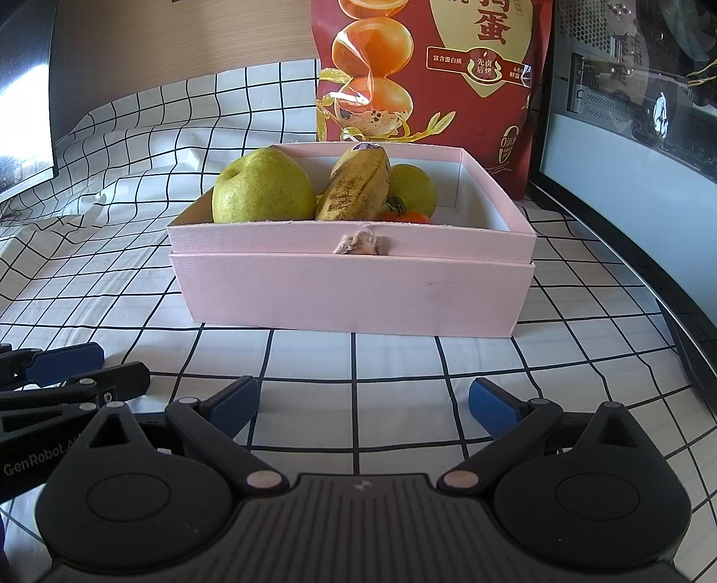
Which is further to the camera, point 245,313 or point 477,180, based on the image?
point 477,180

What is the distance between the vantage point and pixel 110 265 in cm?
25.5

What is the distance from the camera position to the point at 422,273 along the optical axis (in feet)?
0.530

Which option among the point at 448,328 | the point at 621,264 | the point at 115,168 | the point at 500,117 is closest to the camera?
the point at 448,328

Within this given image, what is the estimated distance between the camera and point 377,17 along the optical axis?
0.243 m

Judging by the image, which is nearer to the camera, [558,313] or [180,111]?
[558,313]

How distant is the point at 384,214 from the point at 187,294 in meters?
0.132

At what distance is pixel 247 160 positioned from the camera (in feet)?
0.532

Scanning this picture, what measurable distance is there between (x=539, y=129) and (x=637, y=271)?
22.3 centimetres

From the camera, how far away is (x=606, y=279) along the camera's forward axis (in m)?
0.239

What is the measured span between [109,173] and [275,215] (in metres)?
0.410

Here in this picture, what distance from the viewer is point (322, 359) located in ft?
0.571

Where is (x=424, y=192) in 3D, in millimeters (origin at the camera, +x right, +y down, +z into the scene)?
(48, -87, 256)

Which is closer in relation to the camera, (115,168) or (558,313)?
(558,313)

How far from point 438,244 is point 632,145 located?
0.749 ft

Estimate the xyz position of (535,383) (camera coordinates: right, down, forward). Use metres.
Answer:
(0.091, 0.044, 0.159)

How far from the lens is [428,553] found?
39 mm

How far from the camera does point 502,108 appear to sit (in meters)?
0.284

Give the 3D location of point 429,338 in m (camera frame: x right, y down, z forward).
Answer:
(0.037, 0.021, 0.186)

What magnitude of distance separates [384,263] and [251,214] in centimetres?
6.9

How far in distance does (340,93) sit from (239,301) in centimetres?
25.7

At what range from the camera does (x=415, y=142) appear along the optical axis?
0.312 m

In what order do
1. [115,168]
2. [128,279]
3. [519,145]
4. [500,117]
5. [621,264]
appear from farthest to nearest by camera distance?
1. [115,168]
2. [519,145]
3. [500,117]
4. [621,264]
5. [128,279]
